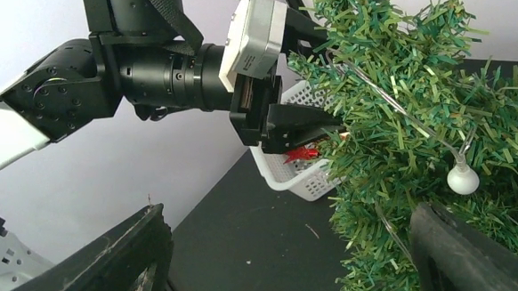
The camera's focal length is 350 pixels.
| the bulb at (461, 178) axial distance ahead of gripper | 7.8 cm |
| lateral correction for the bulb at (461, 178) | right |
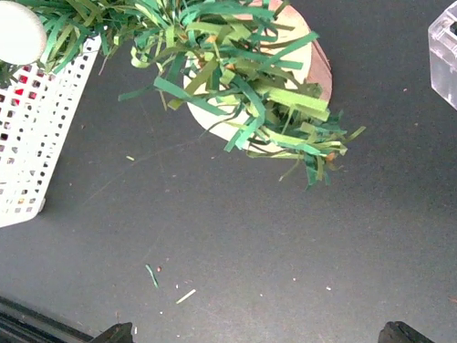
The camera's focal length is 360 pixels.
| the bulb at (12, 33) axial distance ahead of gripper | 3.2 cm |
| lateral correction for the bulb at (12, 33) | left |
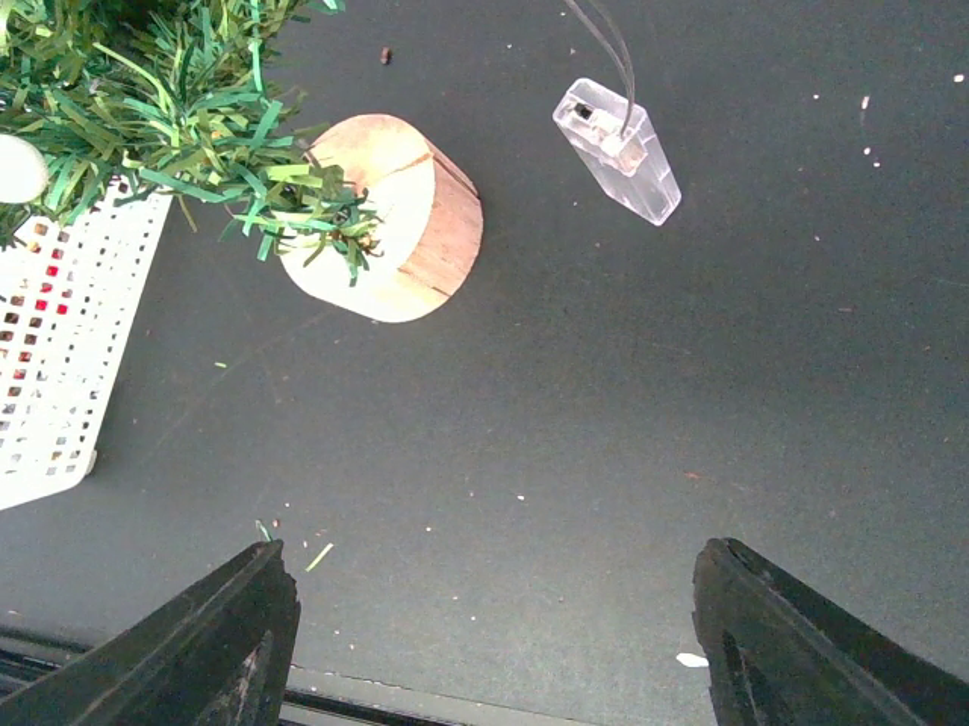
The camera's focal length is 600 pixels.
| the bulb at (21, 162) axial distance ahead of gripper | 6.9 cm |
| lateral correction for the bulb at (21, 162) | left |
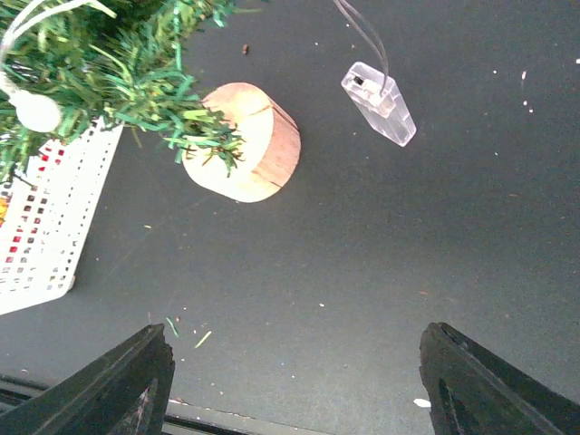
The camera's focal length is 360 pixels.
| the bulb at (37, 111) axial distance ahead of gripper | 7.7 cm |
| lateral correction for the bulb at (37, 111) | left |
